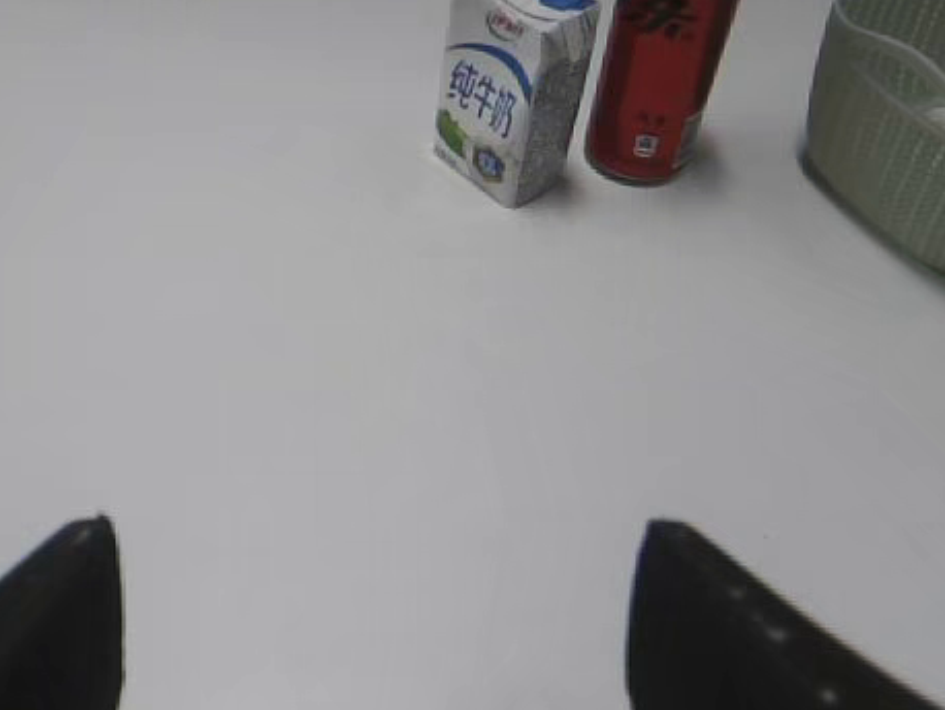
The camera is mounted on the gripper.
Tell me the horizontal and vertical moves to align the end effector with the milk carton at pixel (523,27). Right 7.0 cm; up 3.4 cm
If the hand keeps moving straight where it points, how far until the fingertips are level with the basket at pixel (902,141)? 35.8 cm
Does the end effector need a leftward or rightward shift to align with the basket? Right
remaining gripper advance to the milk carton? 35.8 cm
